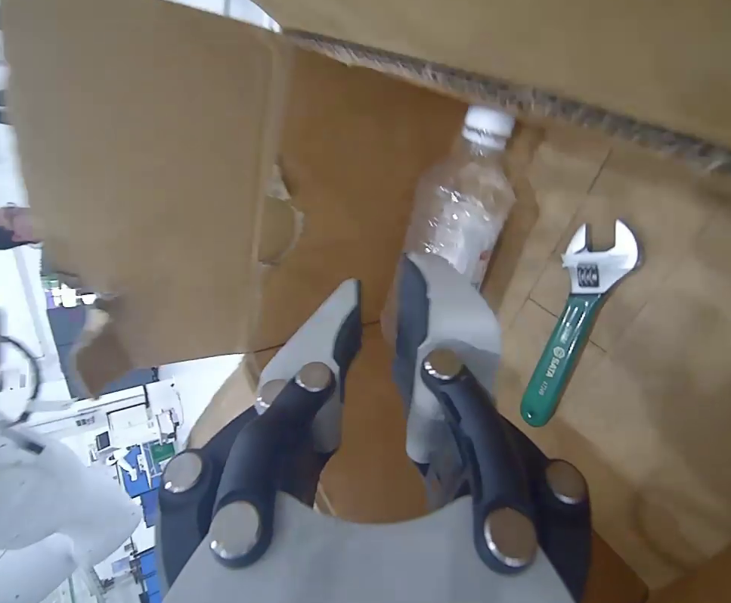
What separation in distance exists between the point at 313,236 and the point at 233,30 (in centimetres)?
13.2

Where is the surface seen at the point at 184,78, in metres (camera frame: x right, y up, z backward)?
(-0.092, 0.111, -0.177)

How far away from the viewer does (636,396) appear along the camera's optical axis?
8.21 inches

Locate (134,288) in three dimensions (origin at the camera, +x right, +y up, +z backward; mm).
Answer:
(-146, 8, -232)

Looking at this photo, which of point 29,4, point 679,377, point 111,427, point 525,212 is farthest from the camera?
point 111,427

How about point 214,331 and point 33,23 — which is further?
point 214,331

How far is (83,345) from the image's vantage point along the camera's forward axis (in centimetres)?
22.3

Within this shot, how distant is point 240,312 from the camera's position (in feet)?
0.916

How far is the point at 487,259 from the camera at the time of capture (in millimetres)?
250

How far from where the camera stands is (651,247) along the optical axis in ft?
0.617

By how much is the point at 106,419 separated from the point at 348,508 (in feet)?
23.232

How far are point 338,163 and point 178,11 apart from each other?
0.115m

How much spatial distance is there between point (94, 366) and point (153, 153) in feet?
0.456

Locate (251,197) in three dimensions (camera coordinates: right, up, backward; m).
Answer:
(-0.074, 0.065, -0.230)

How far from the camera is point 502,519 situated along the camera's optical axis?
0.211ft

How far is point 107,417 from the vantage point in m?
5.807

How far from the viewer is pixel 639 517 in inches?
8.48

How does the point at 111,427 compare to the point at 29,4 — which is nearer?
the point at 29,4

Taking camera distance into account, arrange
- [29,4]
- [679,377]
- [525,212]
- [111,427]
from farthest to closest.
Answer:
[111,427], [525,212], [679,377], [29,4]

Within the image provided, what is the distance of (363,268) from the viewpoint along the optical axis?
1.019 feet

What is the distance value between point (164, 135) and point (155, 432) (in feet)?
22.089

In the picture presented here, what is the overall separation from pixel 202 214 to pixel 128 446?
6.730 metres

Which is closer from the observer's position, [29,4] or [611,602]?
[29,4]
